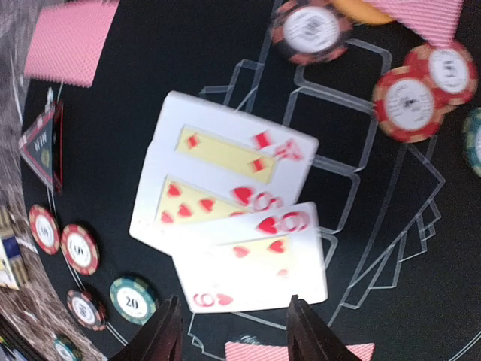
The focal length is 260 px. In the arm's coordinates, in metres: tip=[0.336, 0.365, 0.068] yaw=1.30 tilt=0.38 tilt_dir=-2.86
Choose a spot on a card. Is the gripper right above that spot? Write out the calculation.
Card: at (243, 262)
Going straight down, the gripper lands at: (252, 261)
Error right in the image ≈ -0.006 m
Error up in the image ≈ -0.002 m
Image right, in the arm's axes = (cos(yaw), sin(yaw)) = (cos(1.30), sin(1.30)) = (0.267, 0.964)
Image up, in the arm's axes = (-sin(yaw), cos(yaw)) = (-0.964, 0.267)
Move = error right × image right + error up × image up = -0.006 × (0.267, 0.964) + (-0.002) × (-0.964, 0.267) = (0.000, -0.006) m
New position = tip + move = (0.336, 0.365) + (0.000, -0.006) = (0.336, 0.359) m
Distance to move = √(0.000² + (-0.006)²) = 0.006 m
Lined up (within 0.02 m)? 0.006 < 0.02, so yes
